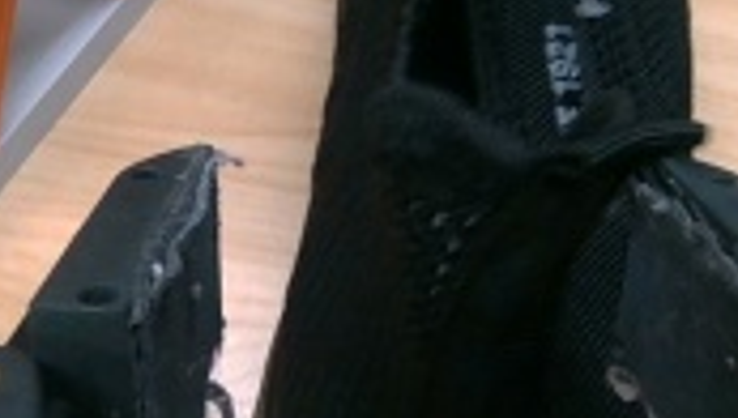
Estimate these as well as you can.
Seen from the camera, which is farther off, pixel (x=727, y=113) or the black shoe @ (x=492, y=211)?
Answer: Probably pixel (x=727, y=113).
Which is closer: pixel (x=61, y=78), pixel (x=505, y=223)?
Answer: That's pixel (x=505, y=223).
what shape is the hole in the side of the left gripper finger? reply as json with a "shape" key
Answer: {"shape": "round"}
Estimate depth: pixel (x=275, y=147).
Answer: I'd say 25.8 centimeters.
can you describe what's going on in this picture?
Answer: a black knit shoe is on a light wood-look surface, with the gripper's dark, worn fingers on either side of it. the right finger is up against the shoe near its opening, and there's some pale printing on the fabric inside. a greyish edge runs across the top left corner, and the picture is a bit blurry.
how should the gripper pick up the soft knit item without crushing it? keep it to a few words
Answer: pinch the fabric edge gently
